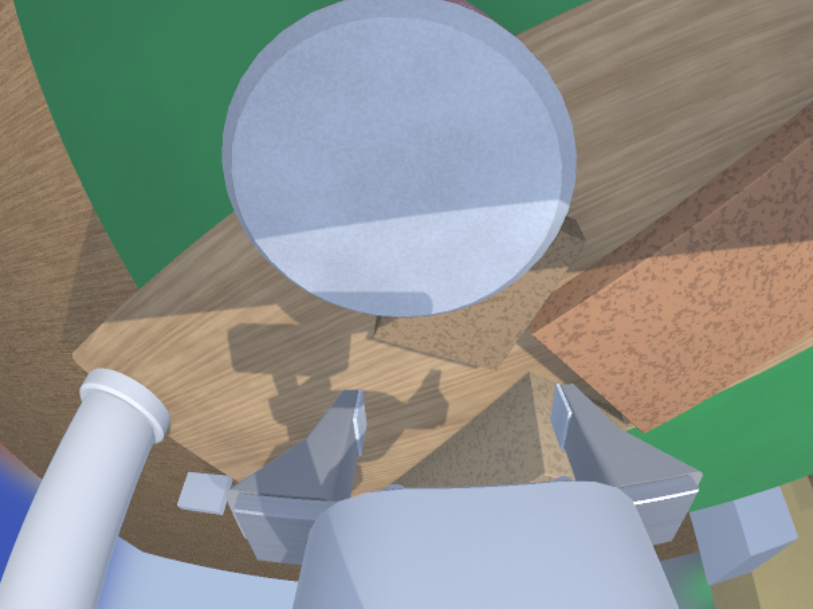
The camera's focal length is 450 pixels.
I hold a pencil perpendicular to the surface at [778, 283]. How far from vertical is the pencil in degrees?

0

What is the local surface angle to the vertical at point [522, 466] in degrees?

0

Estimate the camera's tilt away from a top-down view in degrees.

41

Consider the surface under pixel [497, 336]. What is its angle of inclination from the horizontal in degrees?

0

